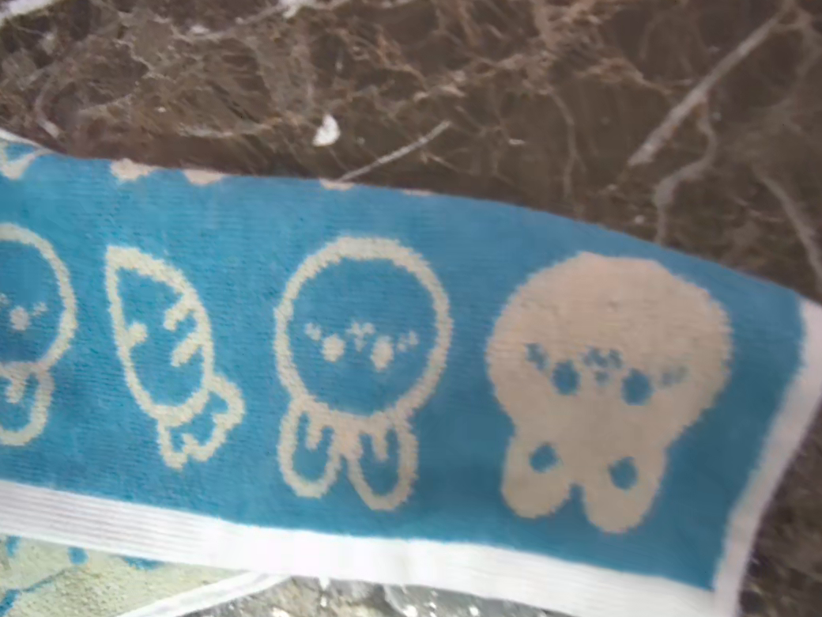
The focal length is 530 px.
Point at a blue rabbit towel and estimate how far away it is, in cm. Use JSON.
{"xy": [176, 365], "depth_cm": 15.1}
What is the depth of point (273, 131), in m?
0.160
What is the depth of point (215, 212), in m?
0.142
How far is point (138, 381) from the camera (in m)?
0.154
